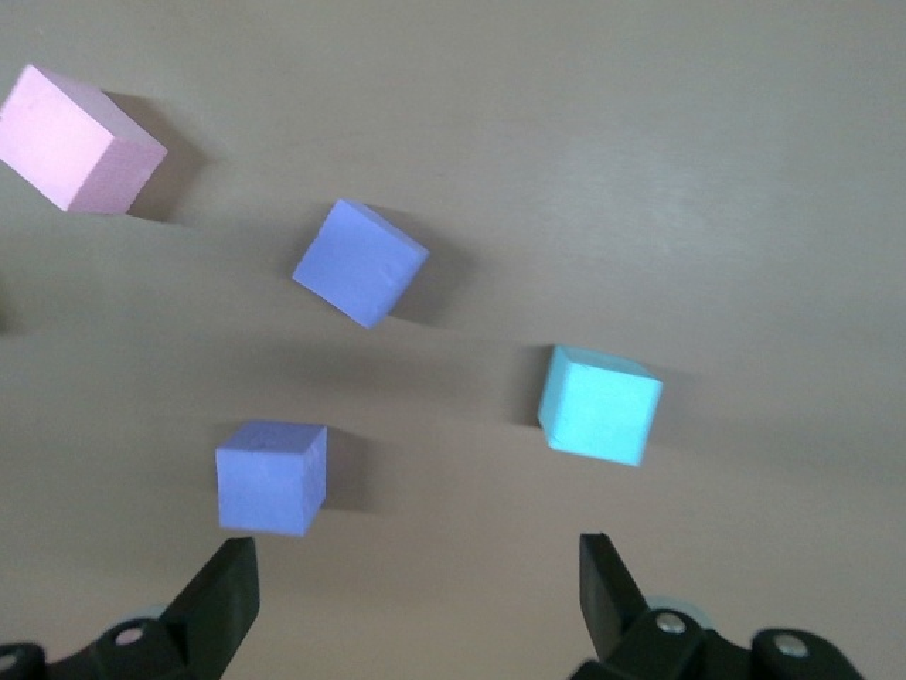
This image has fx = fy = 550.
(1) Trimming the image from the bottom edge upward, which of the purple block at (360, 262) or the pink block at (67, 138) stays visible longer?
Solution: the pink block
(2) To tap the light blue cube at (599, 403) on the edge nearest to the gripper, which edge should the gripper aim for, left or right as seen by the camera?
Solution: left
(3) Is the horizontal gap from the light blue cube at (599, 403) to the right edge bigger than half the image width?
Solution: no
(4) Suppose the purple block at (360, 262) is centered in the frame; which way should the camera turn to center the pink block at (67, 138) instead, left or right?
Solution: left
(5) As a diptych made by cutting this image in two, which panel shows the pink block at (67, 138), left or right?
Solution: left
(6) In the camera's view, which direction should the gripper travel to reach the purple block at (360, 262), right or left?
Solution: left
